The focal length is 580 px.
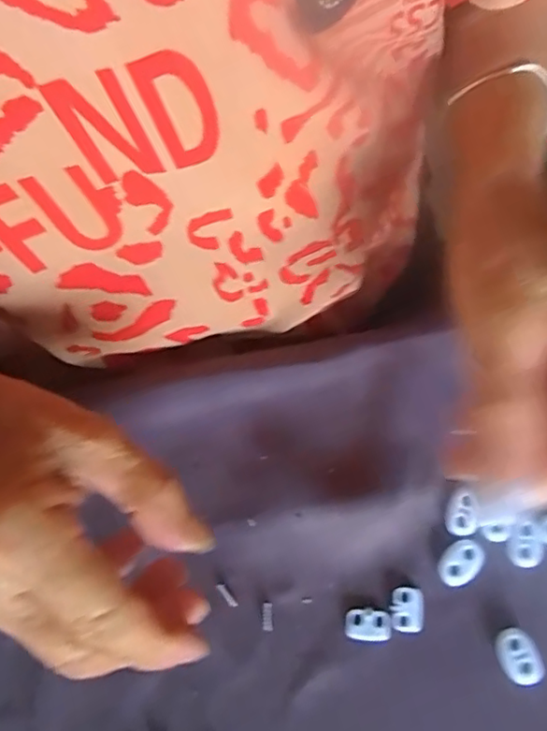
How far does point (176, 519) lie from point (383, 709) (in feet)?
0.451

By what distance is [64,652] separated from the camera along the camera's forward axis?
20.1cm

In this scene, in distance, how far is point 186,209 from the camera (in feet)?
0.767

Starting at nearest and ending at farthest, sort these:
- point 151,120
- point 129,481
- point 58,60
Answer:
point 58,60 < point 151,120 < point 129,481

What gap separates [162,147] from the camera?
0.669 ft

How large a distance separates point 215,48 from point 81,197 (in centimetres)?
7.4

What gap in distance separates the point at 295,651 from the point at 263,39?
0.250 metres

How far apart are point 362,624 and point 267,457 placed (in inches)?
3.55

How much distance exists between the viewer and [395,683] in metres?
0.264

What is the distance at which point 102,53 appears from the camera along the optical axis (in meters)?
0.172

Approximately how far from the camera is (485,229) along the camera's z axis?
0.205 meters

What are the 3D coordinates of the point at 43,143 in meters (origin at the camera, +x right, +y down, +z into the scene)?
(-0.074, -0.073, 0.196)

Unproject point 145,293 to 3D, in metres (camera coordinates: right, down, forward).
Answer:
(-0.058, -0.034, 0.276)

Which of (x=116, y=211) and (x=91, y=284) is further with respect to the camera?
(x=91, y=284)

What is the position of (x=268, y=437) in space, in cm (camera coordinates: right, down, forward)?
(-0.1, 3.7, 30.3)

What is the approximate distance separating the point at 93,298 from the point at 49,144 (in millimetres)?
83

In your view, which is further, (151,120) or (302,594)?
(302,594)

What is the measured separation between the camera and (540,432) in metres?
0.177

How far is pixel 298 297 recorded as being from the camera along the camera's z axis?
0.308 m

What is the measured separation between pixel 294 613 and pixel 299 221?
0.179m

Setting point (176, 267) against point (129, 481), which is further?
point (176, 267)

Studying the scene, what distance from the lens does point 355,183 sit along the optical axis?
254 mm

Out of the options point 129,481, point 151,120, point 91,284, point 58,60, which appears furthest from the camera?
point 91,284
